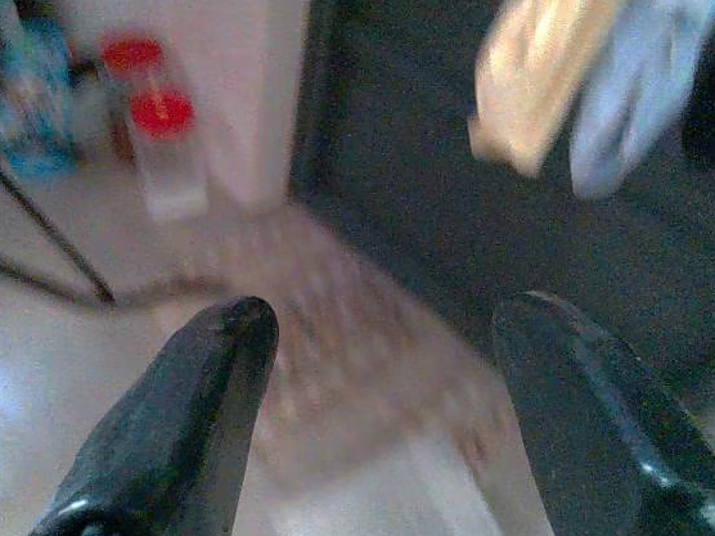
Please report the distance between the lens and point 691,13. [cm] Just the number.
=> 29.7
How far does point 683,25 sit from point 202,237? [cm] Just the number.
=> 74.5
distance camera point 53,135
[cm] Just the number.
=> 97.1
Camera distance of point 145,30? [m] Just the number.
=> 0.956
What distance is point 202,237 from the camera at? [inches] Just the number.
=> 34.8
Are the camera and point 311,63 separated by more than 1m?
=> No.
